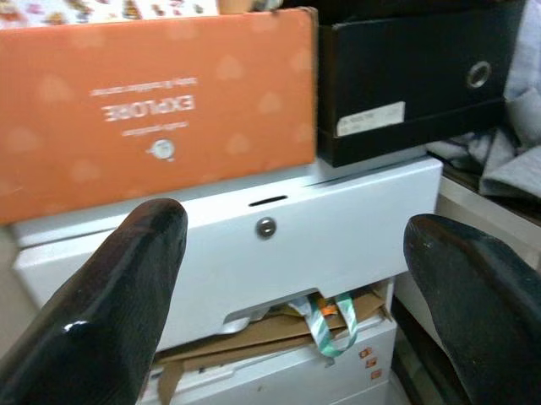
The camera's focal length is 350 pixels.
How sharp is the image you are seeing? Slightly blurry and soft
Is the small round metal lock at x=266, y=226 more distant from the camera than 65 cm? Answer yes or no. no
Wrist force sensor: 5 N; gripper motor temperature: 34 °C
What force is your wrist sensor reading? 5 N
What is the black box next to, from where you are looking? The black box is next to the orange box.
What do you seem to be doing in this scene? Reaching towards a white drawer
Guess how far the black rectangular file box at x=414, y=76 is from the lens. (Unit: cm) 29.9
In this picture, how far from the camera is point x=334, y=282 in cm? 38.7
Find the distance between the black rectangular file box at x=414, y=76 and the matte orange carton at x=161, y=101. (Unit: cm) 21.2
